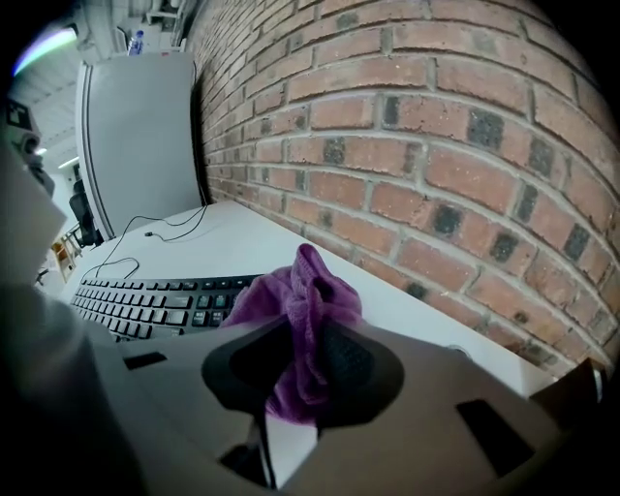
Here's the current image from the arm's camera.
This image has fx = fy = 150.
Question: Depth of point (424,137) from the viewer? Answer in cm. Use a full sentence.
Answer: The estimated depth of point (424,137) from the camera is 11.9 cm.

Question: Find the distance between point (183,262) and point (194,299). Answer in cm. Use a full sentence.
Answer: Measured point to point, point (183,262) and point (194,299) are 14.0 cm apart.

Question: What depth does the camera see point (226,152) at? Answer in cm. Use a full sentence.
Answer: The range from the camera to point (226,152) is 44.7 cm.

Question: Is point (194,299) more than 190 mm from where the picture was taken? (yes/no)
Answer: No.

